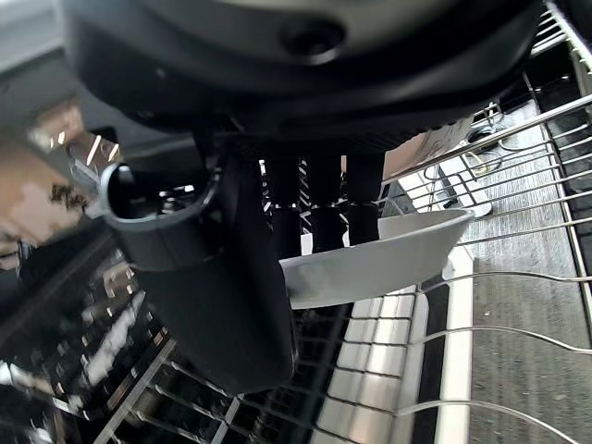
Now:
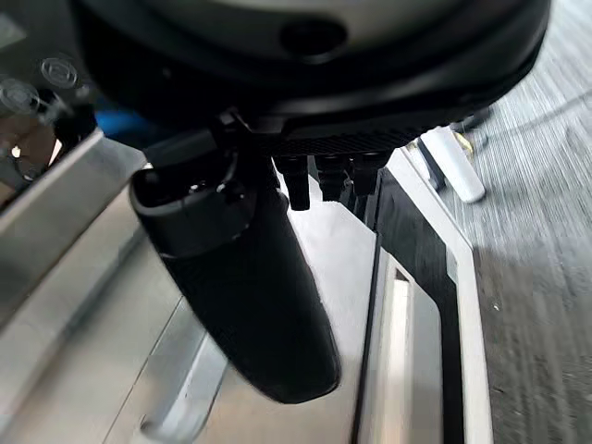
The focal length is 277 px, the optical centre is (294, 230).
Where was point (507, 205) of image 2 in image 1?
[510, 224]
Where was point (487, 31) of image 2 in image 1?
on the gripper
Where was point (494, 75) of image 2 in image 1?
on the gripper
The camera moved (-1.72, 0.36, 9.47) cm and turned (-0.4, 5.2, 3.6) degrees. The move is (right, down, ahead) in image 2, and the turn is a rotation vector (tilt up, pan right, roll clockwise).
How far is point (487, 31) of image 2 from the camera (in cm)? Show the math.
In image 1: it moves with the camera, so can't triangulate
Depth by eye ~ 4.3 cm
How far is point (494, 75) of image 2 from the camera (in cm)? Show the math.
In image 1: it moves with the camera, so can't triangulate
Depth by eye ~ 4.8 cm
